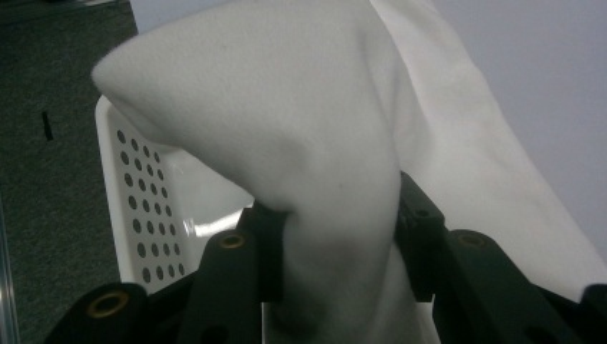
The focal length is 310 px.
1. From the camera, how far is the cloth near <287, 129>?
[a] 7.3 centimeters
[b] 25.2 centimeters
[c] 46.7 centimeters
[d] 13.5 centimeters
[a] 7.3 centimeters
2. If I'm looking through this camera, how far away is the point at <347, 60>?
[a] 3.9 centimeters
[b] 1.9 centimeters
[c] 8.3 centimeters
[d] 17.5 centimeters
[c] 8.3 centimeters
3. Which is farther away in this picture, the point at <86, 82> or the basket wall near <135, 208>?
[a] the point at <86, 82>
[b] the basket wall near <135, 208>
[a] the point at <86, 82>
4. Of the point at <141, 257> and the point at <205, 172>, is the latter farther from the camera?
[a] No
[b] Yes
[b] Yes
